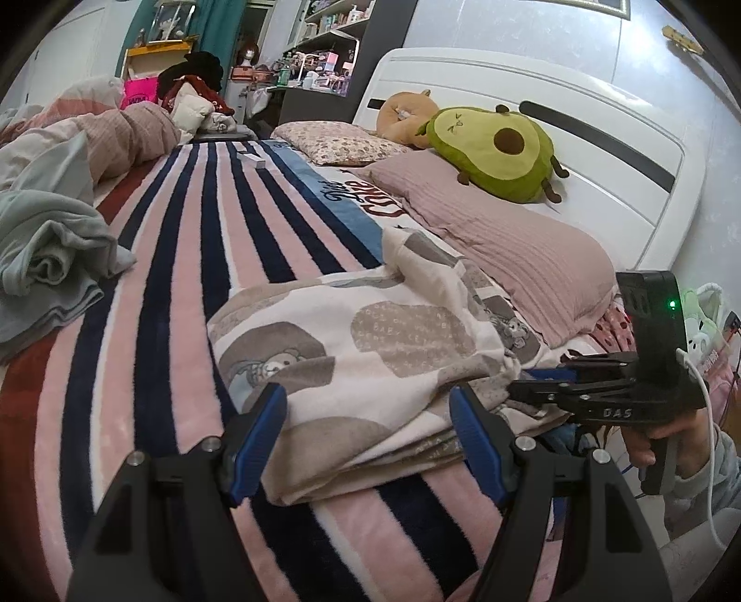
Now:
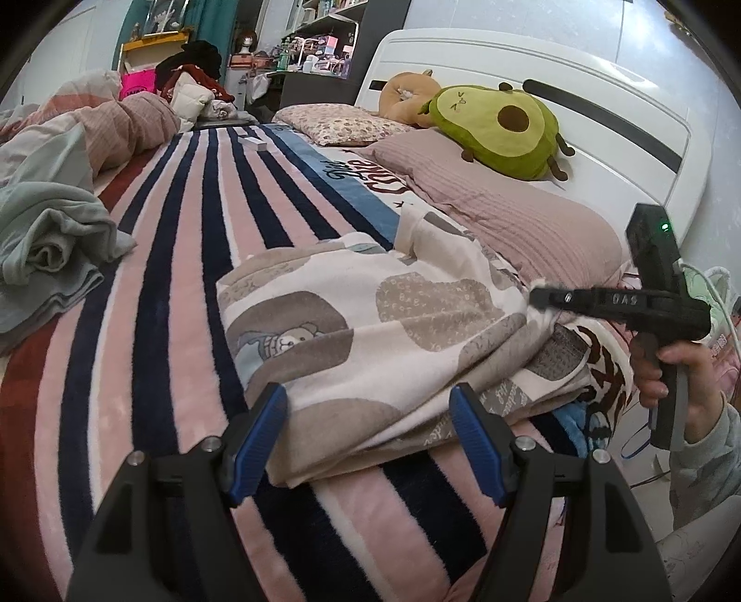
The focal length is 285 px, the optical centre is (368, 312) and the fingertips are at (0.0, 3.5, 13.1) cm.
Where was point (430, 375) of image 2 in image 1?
[412, 394]
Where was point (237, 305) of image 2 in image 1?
[225, 338]
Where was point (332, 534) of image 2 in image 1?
[331, 552]
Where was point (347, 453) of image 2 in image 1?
[339, 469]
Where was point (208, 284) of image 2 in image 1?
[207, 306]
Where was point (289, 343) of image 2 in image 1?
[274, 369]
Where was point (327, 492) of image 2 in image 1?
[325, 513]
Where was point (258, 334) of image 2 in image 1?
[245, 363]
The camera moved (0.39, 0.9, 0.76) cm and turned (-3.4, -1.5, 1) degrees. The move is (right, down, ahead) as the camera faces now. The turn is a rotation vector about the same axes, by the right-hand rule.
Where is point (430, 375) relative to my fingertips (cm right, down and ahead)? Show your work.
Same point in image 1: (412, 394)
Lens distortion: too large to triangulate
Depth by eye ~ 14.1 cm
Right of the camera ~ 3.2 cm
Down from the camera ~ 3.2 cm
Offset = (right, down, depth) - fingertips = (3.2, 3.2, 14.1) - (0.0, 3.5, 13.1) = (3.2, -0.3, 1.0) cm
If I closed now, would that point be between the fingertips? maybe
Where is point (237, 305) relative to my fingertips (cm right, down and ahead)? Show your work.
Same point in image 1: (225, 338)
Lens distortion: too large to triangulate
Depth by eye ~ 16.6 cm
Right of the camera ~ -8.2 cm
Down from the camera ~ -0.4 cm
Offset = (right, down, depth) - fingertips = (-8.2, -0.4, 16.6) - (0.0, 3.5, 13.1) = (-8.2, -3.9, 3.5) cm
If I closed now, would that point be between the fingertips? no
